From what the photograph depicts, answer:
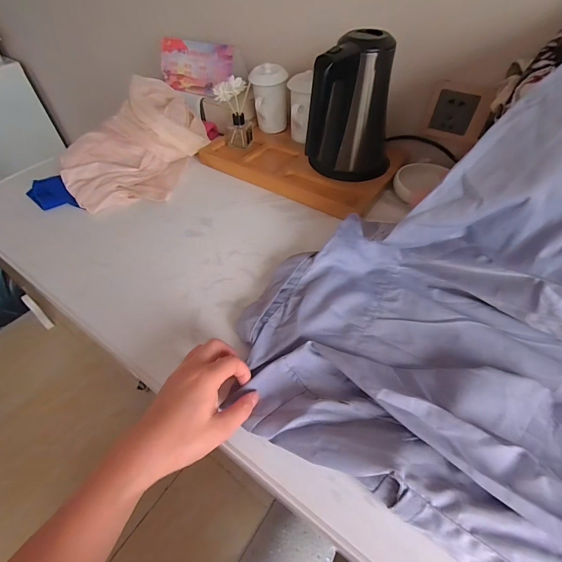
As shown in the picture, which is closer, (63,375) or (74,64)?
(63,375)

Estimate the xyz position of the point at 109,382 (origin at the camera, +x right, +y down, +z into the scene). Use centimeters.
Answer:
(-65.1, 38.6, 115.3)

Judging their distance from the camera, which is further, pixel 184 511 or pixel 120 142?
pixel 184 511

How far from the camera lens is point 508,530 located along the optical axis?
233mm

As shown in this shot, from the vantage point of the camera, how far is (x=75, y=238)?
48.9cm

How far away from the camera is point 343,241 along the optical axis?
43.2cm

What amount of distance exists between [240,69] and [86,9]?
1121 millimetres

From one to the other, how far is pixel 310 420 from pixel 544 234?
11.05 inches

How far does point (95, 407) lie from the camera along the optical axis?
112.4cm

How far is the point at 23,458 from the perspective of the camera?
40.20 inches

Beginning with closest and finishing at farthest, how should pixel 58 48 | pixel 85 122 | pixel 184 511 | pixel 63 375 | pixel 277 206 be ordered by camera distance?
1. pixel 277 206
2. pixel 184 511
3. pixel 63 375
4. pixel 58 48
5. pixel 85 122

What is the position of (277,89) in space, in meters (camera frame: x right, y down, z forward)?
(-0.008, -0.389, 0.616)

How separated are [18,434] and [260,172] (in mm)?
1204

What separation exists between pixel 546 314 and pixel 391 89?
48.6 centimetres

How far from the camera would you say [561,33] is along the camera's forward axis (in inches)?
14.22

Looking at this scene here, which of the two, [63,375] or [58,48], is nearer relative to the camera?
[63,375]

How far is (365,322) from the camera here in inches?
15.09

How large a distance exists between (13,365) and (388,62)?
59.58 inches

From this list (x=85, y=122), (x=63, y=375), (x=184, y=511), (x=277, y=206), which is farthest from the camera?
(x=85, y=122)

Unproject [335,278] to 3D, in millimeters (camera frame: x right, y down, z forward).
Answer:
(75, -3, 415)

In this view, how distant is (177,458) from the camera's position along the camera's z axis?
24.2cm

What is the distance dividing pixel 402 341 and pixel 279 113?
21.42 inches

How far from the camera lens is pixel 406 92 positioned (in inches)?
22.58
